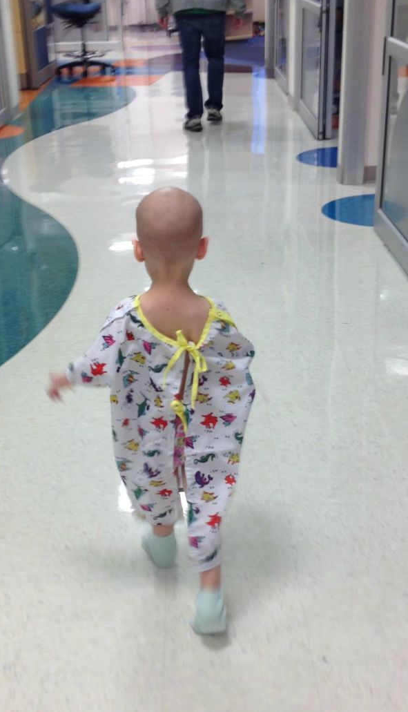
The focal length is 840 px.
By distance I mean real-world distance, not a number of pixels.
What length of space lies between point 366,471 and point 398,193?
1.74 m

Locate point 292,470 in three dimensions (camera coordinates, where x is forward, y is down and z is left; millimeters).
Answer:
(2172, 296, -228)

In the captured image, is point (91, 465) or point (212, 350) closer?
point (212, 350)

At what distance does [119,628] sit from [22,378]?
1188 millimetres

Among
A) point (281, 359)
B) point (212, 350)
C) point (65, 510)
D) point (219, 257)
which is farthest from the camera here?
point (219, 257)

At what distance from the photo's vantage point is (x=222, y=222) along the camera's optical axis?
4.15m

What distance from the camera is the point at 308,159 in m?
5.29

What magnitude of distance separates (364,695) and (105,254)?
262 centimetres

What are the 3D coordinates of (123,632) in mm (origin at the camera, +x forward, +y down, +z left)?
(1670, 546, 158)

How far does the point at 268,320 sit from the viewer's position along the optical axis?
303 cm

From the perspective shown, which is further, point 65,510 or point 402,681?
point 65,510

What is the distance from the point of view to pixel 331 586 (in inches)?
69.9

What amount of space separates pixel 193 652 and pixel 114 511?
0.51 meters

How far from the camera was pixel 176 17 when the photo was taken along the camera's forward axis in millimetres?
6015

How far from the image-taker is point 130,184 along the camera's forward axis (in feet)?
16.3

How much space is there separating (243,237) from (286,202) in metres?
0.64

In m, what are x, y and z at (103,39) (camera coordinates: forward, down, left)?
(11.79, -4.53, 1.43)

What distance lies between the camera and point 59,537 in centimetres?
195

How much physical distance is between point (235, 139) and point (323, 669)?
4889 millimetres

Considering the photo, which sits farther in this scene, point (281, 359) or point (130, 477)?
point (281, 359)

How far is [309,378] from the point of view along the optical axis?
103 inches

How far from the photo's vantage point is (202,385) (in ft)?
5.04

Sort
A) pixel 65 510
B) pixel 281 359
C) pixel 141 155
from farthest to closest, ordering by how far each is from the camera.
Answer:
pixel 141 155 → pixel 281 359 → pixel 65 510
